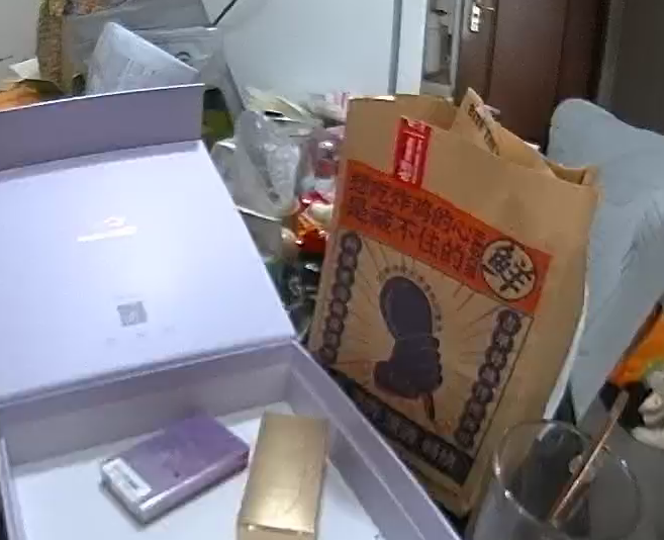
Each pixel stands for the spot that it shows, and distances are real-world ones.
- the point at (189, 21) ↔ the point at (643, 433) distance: 1625mm
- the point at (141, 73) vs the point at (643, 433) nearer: The point at (141, 73)
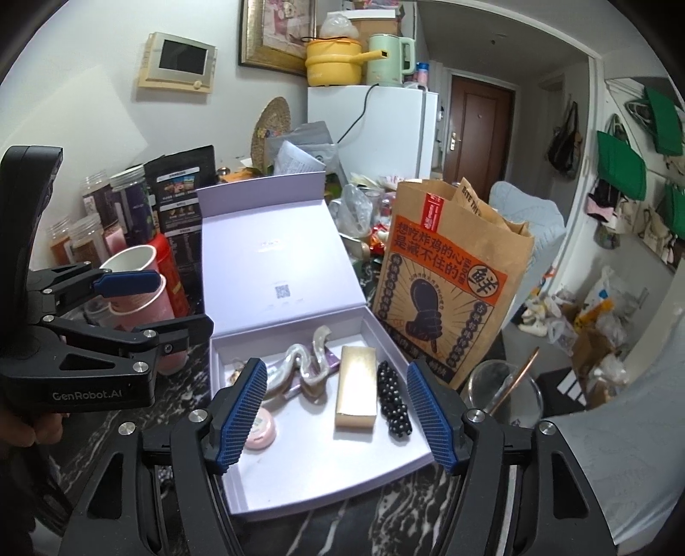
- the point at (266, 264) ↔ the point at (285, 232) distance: 68mm
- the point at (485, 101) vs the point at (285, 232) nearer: The point at (285, 232)
